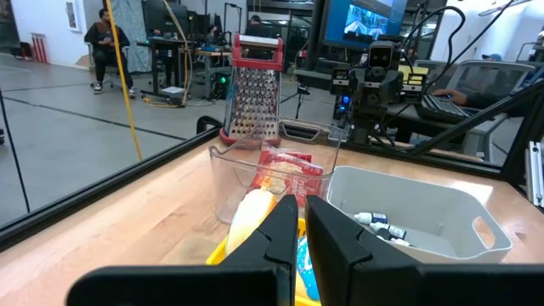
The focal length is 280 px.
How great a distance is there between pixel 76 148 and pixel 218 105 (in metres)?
2.49

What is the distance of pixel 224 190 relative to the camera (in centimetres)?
37.8

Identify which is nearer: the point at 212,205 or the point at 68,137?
the point at 212,205

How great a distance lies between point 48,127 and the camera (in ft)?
9.88

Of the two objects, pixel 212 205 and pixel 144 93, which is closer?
pixel 212 205

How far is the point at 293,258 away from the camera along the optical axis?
0.06 metres

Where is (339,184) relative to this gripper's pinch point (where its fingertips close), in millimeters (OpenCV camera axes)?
(92, 26, 319)

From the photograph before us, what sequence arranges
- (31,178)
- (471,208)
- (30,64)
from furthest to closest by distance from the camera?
(30,64)
(31,178)
(471,208)

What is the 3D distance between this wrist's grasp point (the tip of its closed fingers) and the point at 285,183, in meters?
0.23

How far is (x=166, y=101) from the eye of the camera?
455.8 centimetres

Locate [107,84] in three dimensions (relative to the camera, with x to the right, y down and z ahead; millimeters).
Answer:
(-3127, -1338, 5122)

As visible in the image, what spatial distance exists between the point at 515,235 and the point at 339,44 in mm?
952

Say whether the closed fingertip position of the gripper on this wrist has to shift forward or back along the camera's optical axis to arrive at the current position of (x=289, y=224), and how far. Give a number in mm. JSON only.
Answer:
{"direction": "back", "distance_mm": 31}

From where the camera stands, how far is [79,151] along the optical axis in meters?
2.55

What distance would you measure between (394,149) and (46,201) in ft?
7.01

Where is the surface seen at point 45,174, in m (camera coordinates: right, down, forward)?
(-1.769, 0.146, 2.106)

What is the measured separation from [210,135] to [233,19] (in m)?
4.71

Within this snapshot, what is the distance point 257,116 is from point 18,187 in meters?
2.18

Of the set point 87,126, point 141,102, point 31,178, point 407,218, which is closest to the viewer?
point 407,218

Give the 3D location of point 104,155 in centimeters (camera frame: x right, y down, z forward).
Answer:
(-157.6, -0.7, 253.3)

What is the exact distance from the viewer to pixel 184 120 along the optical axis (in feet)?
12.52

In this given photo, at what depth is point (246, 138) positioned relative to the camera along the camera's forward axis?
661 millimetres

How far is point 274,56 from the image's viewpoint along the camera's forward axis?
2.113ft

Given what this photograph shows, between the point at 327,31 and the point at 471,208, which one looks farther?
the point at 327,31

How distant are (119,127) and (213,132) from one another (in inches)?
119.78

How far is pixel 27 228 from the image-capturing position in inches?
13.10

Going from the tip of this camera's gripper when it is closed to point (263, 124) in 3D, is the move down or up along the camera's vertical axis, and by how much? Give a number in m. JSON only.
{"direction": "up", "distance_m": 0.095}
